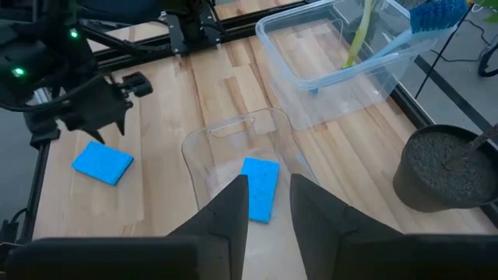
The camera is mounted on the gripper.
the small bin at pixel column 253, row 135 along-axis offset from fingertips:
0.373 m
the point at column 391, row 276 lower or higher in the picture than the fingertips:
lower
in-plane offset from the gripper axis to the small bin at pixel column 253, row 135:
0.001 m right, 0.108 m down
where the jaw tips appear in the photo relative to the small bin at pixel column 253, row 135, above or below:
below
